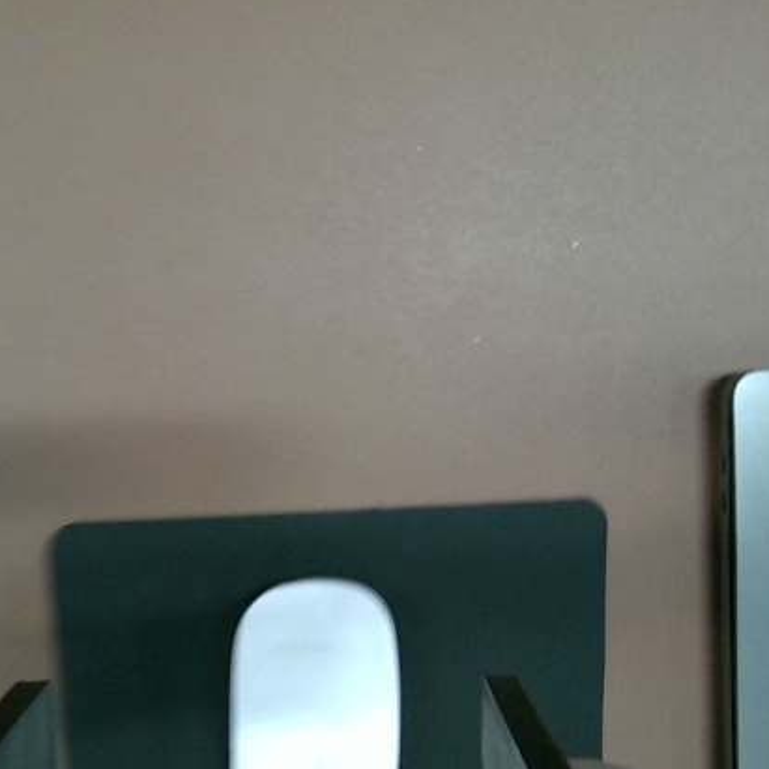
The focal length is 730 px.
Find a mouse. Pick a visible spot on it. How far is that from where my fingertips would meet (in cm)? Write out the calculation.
Where the fingertips would meet: pixel (272, 692), depth ≈ 16.4 cm
Mouse: pixel (315, 667), depth ≈ 25.7 cm
Ahead = object depth - fingertip depth = 25.7 - 16.4 = 9.3 cm
Right of the fingertips ≈ 0.9 cm
Down from the fingertips ≈ 2.6 cm
Total distance = √(ahead² + right² + down²) = √(9.3² + 0.9² + 2.6²) = 9.7 cm
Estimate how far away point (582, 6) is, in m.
0.255
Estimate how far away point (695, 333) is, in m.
0.272
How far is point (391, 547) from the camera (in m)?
0.270
